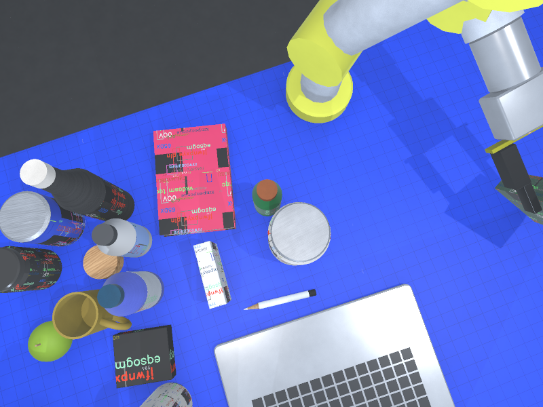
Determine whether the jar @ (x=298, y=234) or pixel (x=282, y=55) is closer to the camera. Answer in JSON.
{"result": "jar @ (x=298, y=234)"}

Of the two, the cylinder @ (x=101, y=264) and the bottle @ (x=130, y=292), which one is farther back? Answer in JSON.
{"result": "cylinder"}

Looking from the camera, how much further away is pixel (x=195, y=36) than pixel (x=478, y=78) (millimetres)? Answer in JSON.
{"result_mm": 1039}

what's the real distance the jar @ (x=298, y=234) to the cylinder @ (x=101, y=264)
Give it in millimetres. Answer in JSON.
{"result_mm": 330}

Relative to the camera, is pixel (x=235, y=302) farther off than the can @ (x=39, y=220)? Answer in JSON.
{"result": true}

